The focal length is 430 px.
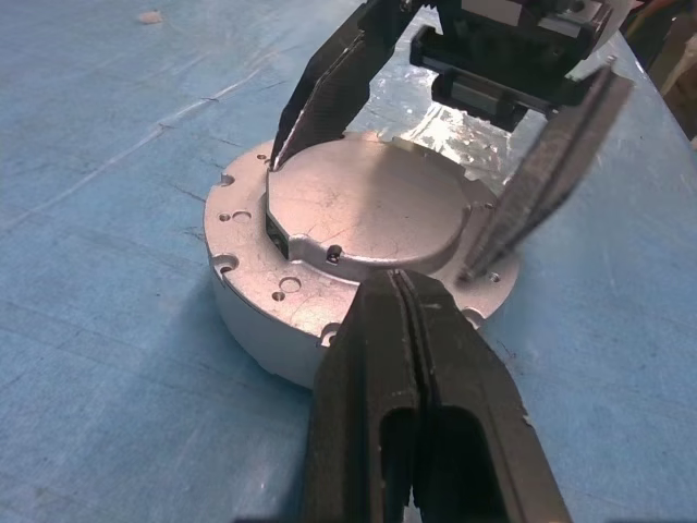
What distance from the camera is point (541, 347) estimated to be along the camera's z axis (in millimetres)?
149

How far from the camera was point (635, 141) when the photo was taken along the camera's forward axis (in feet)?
0.910

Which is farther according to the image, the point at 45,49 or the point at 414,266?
the point at 45,49

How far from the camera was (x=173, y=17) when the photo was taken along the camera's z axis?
297 millimetres

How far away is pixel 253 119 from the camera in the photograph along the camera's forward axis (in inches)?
8.64

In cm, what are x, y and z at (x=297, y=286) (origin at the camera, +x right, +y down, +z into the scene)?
(-1.2, 0.5, 10.2)

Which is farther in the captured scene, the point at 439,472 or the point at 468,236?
the point at 468,236

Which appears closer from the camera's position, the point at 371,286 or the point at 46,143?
the point at 371,286

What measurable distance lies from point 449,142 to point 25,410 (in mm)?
217

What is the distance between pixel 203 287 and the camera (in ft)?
0.463

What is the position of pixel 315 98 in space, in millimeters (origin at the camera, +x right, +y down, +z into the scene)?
(-10, -49, 128)

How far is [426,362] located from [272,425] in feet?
0.213

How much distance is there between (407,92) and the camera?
0.896 feet

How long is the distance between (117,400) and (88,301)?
3.7 centimetres

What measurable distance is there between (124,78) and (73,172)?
86 mm

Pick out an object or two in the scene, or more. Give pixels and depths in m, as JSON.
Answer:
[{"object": "motor housing", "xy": [261, 326], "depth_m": 0.101}]

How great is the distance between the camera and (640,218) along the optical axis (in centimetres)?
21.6

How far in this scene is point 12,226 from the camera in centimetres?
14.7
